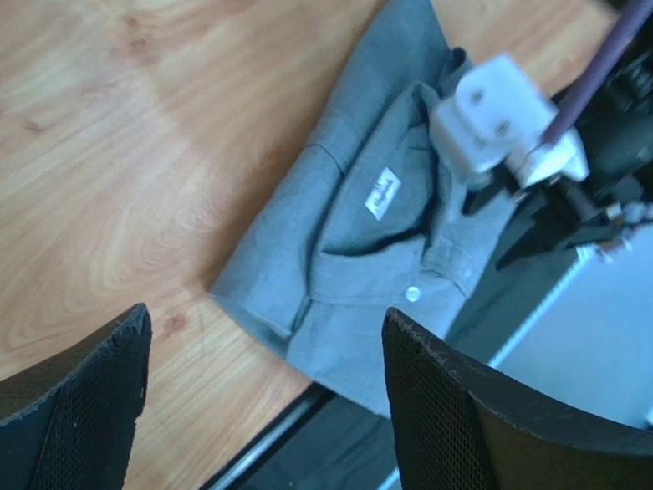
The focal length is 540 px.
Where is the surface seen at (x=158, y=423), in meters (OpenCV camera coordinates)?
(-0.109, 0.116, 0.339)

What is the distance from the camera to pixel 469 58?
434 millimetres

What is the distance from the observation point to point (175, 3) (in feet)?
0.981

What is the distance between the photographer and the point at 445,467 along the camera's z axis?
0.319ft

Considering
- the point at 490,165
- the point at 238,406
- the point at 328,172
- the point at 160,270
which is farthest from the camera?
the point at 238,406

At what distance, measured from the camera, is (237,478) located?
38.9 cm

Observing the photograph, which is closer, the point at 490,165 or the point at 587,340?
the point at 490,165

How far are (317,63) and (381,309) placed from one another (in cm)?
17.6

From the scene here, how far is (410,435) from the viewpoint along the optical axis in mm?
119

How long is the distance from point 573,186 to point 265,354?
22.2 cm

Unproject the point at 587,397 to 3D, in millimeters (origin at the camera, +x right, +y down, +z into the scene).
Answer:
(333, 197, 733)

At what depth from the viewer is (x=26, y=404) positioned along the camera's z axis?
0.251 ft

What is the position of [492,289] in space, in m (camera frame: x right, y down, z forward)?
(0.159, 0.044, 0.547)

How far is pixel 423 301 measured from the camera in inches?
16.70

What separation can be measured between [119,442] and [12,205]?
0.654 ft

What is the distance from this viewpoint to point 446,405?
3.84 inches

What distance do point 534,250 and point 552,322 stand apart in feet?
1.068

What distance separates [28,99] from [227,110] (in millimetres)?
115

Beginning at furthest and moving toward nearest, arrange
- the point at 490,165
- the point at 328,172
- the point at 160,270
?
1. the point at 328,172
2. the point at 160,270
3. the point at 490,165

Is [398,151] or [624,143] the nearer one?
[624,143]

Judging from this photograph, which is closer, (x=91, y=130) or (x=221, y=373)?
(x=91, y=130)

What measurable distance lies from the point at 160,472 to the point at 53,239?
17.2 cm

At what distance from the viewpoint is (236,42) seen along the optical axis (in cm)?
32.7
